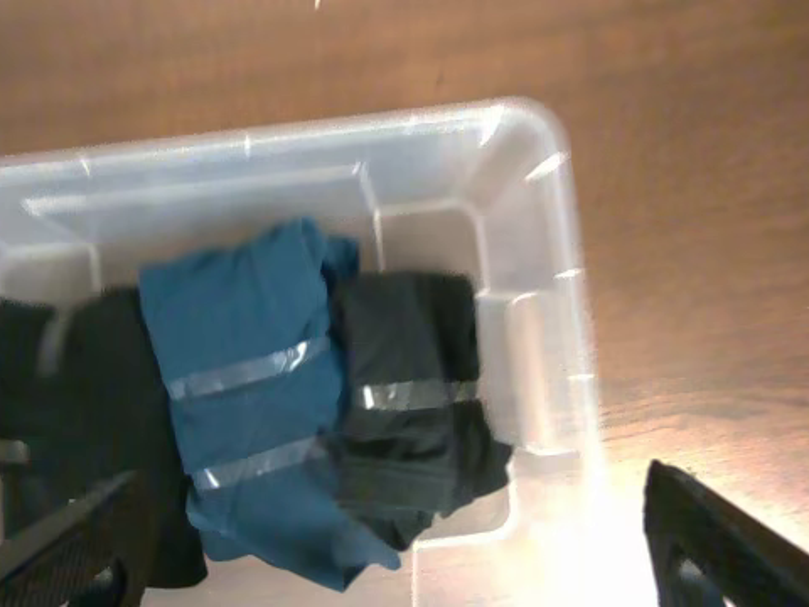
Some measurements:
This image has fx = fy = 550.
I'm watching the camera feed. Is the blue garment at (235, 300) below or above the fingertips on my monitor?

In the frame, the blue garment at (235, 300) is above the fingertips.

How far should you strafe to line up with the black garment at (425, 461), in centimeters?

2.6 centimeters to the right, approximately.

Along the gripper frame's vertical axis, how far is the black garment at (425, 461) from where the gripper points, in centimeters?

Move 14.4 centimeters down.

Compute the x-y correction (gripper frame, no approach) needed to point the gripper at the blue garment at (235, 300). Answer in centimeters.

It's 8.3 centimeters to the left and 5.9 centimeters down.

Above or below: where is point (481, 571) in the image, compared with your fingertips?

In the image, point (481, 571) is below the fingertips.

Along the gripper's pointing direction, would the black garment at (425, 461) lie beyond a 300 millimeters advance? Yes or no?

No

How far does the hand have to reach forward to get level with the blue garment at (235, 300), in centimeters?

I'd say 21.4 centimeters.

